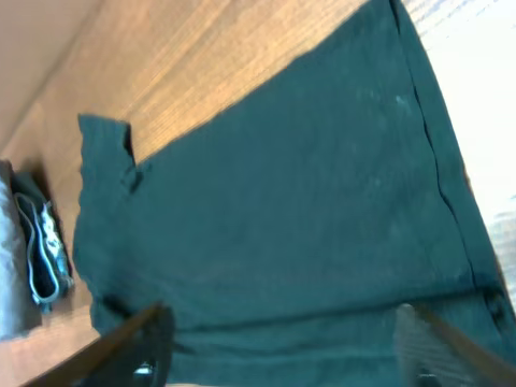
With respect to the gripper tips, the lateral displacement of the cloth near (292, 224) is 0.6 cm right.
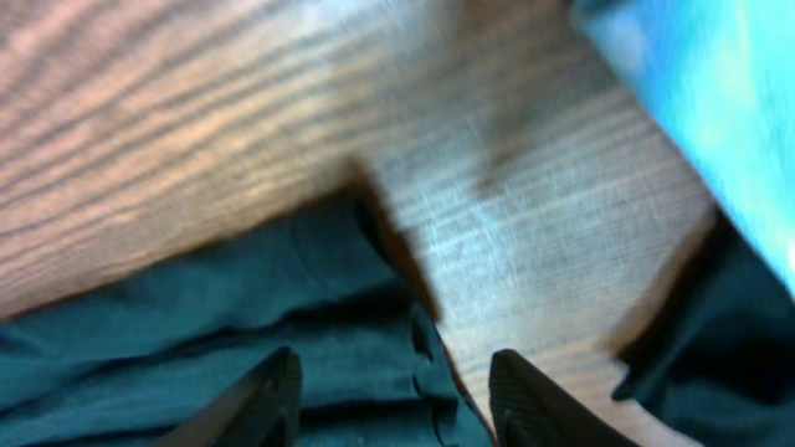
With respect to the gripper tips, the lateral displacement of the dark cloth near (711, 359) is 9.9 cm right.
